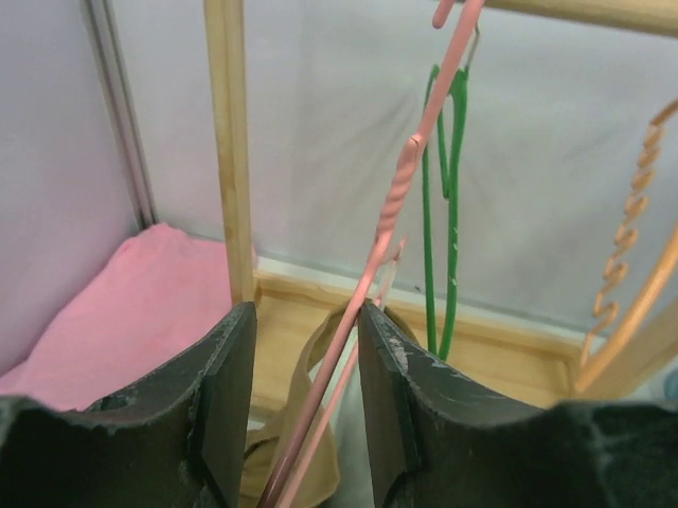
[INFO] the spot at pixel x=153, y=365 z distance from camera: 24 inches
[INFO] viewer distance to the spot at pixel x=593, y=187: 27 inches
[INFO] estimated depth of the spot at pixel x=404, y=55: 23 inches
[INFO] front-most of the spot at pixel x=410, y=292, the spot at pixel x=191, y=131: the spot at pixel x=191, y=131
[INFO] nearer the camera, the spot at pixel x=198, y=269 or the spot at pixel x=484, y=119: the spot at pixel x=484, y=119
